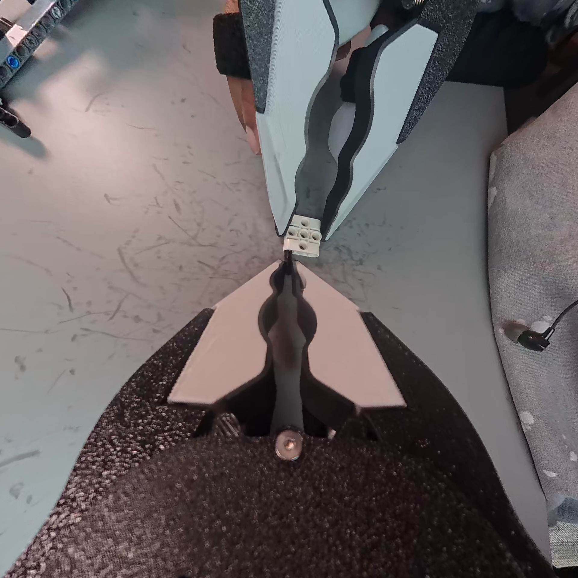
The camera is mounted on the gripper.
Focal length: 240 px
Which one is more in the foreground, the spot at column 443, row 227 or the spot at column 286, row 114?
[a] the spot at column 286, row 114
[b] the spot at column 443, row 227

[a]

Check whether the distance from the camera to the spot at column 113, row 32 exceeds 400 mm.
[a] No
[b] Yes

[a]

How much distance separates the camera from the spot at column 240, row 257?
[a] 103 mm
[b] 225 mm
[c] 152 mm
[d] 332 mm

[c]

How much more remote from the camera is the spot at column 517, row 33 than the spot at column 554, row 313?
[a] 60 mm
[b] 33 mm

[a]

Depth of the spot at column 353, row 276 from the viewer?
[a] 164 mm
[b] 88 mm

[a]

So how far is the spot at column 443, row 227 from the spot at column 353, row 276?
[a] 149 mm
[b] 87 mm

[b]

